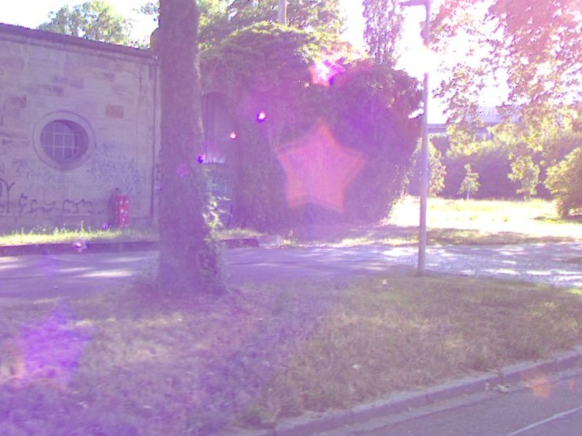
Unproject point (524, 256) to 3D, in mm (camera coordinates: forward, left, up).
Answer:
(20692, -5209, -833)

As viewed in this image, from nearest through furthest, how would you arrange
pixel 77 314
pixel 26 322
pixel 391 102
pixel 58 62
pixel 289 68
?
pixel 26 322, pixel 77 314, pixel 58 62, pixel 289 68, pixel 391 102

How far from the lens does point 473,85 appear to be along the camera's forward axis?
115 ft

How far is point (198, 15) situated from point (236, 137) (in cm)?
1614

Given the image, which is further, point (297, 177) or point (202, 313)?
point (297, 177)

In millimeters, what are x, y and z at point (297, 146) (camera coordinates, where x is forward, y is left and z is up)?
(26242, -138, 2131)

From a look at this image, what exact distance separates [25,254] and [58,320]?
727 cm

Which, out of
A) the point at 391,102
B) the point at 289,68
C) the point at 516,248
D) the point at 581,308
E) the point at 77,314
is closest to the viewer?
the point at 77,314

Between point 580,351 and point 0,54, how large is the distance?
1351 cm

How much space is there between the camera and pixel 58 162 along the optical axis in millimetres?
19349

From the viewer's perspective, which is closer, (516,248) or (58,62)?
(58,62)

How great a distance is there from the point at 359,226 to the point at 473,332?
17430 mm

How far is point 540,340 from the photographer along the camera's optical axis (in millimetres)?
9095

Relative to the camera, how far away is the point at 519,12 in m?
27.0

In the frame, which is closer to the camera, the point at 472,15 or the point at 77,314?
the point at 77,314

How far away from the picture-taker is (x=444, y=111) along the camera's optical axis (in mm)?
33864

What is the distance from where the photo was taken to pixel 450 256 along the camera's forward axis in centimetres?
1986

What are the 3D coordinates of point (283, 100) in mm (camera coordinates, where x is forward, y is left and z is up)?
(25004, 265, 3320)

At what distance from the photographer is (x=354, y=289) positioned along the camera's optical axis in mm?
11592

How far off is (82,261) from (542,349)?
7842 mm

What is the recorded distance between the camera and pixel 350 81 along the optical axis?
27.5 metres

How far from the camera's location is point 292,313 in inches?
348

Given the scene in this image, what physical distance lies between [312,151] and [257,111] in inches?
98.7
